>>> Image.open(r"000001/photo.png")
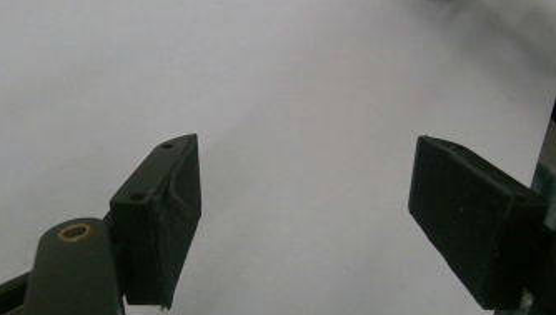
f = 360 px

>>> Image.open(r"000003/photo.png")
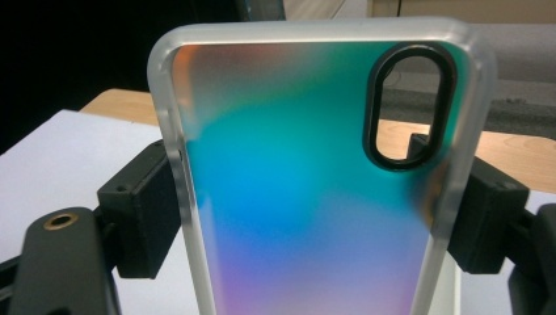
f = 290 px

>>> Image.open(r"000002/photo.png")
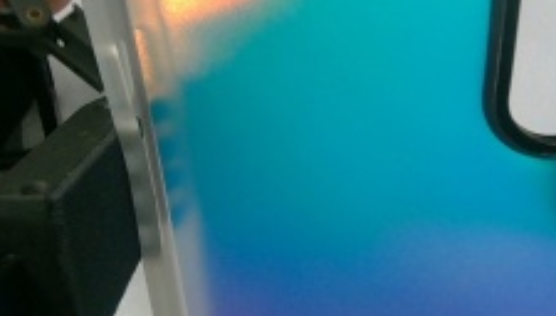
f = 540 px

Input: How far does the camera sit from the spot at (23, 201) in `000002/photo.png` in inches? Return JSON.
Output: {"value_in": 2.6}
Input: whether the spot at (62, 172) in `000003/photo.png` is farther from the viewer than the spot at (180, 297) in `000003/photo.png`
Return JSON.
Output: {"value": true}
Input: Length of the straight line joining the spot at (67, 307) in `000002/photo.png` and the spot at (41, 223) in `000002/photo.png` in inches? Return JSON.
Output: {"value_in": 0.5}
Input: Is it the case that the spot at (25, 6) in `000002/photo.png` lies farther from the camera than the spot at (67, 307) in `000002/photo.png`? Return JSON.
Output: {"value": true}
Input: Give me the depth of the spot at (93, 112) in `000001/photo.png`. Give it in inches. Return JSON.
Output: {"value_in": 7.0}
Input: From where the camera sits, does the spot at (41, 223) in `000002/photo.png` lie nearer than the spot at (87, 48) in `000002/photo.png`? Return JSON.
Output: {"value": true}
